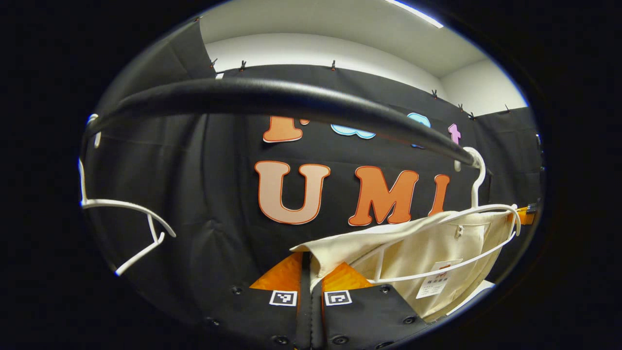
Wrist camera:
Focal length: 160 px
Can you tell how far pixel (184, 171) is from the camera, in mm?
511 millimeters
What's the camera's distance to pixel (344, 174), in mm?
640 millimeters
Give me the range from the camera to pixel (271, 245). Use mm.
637 millimeters
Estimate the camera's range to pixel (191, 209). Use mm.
512 millimeters
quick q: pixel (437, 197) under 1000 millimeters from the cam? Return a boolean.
true
